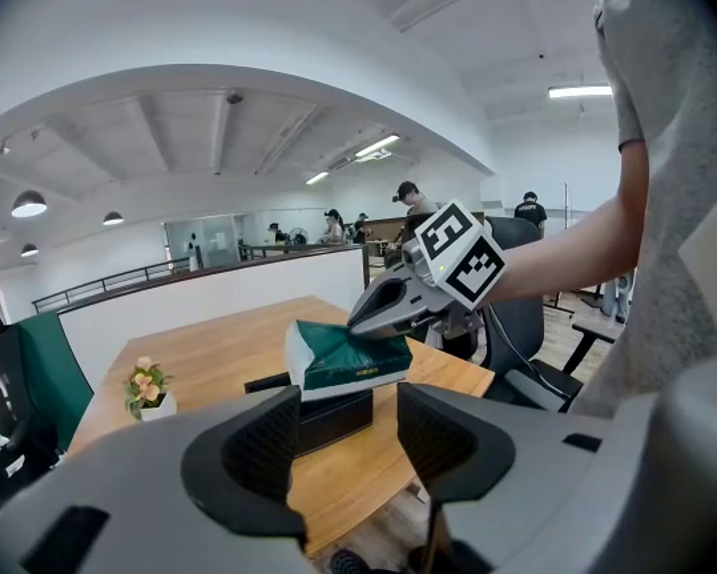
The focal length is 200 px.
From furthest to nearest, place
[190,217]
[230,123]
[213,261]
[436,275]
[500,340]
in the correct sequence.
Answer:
[213,261], [190,217], [230,123], [500,340], [436,275]

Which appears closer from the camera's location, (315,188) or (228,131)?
(228,131)

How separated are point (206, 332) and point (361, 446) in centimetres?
80.0

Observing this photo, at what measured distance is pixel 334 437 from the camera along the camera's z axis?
30.0 centimetres

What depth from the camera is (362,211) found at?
5449mm

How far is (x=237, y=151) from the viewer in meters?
4.05

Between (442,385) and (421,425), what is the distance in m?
0.44

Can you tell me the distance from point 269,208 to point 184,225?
99.15 inches

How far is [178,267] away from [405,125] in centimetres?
622.6

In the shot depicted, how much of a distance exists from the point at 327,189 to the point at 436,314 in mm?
6145

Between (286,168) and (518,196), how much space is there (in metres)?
5.98

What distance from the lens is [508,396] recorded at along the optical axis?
0.57 metres

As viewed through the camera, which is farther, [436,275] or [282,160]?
[282,160]

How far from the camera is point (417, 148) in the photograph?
13.223 ft

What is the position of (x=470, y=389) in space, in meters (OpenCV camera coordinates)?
(0.263, 0.238, 0.409)

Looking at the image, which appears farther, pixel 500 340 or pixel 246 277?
pixel 246 277

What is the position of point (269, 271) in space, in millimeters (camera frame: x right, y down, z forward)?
(-484, -87, 1025)

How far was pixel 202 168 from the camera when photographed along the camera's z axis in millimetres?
4135

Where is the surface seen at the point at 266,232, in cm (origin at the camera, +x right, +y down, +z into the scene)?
(-266.2, -159.7, 537.7)

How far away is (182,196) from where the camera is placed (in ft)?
13.25

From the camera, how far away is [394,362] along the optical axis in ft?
0.83

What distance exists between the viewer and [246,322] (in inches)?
32.64

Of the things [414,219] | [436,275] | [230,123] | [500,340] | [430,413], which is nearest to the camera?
[430,413]
